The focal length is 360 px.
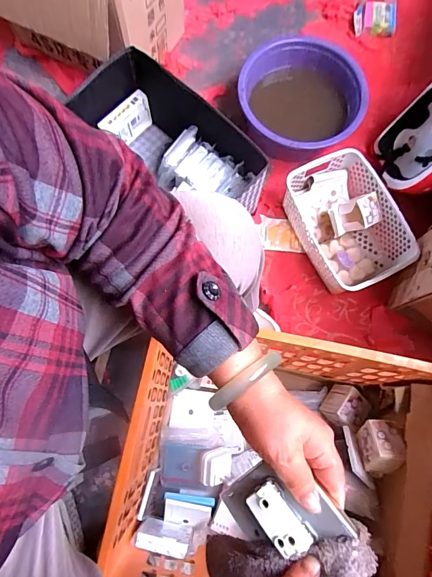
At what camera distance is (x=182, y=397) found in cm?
73.1

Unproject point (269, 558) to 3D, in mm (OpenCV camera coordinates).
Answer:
(42, 223, 276)

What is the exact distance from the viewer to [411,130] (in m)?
0.956

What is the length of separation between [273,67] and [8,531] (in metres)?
1.060

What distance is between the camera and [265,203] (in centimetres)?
92.3

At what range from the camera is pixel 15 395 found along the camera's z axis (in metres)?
0.239

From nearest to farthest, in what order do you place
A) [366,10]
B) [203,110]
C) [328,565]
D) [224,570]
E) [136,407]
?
1. [328,565]
2. [224,570]
3. [136,407]
4. [203,110]
5. [366,10]

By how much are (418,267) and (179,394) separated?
0.554 metres

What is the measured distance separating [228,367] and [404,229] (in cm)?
70.1

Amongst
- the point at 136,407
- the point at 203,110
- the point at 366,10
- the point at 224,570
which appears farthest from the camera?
the point at 366,10

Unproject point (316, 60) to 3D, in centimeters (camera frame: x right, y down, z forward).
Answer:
(23.7, -53.7, 97.2)

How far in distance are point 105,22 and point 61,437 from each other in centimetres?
86.5

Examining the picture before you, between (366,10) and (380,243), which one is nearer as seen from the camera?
(380,243)

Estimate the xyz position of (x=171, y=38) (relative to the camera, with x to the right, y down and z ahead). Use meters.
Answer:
(-0.130, -0.655, 1.059)

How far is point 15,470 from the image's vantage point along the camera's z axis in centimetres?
23.7

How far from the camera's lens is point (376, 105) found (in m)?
1.024

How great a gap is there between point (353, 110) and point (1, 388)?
3.276 ft

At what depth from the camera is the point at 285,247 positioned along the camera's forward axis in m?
0.900

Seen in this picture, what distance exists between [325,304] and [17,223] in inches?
28.97

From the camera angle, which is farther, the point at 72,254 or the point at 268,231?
the point at 268,231

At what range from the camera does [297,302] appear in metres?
0.855

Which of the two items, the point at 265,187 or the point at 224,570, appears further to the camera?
the point at 265,187

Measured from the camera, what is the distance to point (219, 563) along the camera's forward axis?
0.993 feet
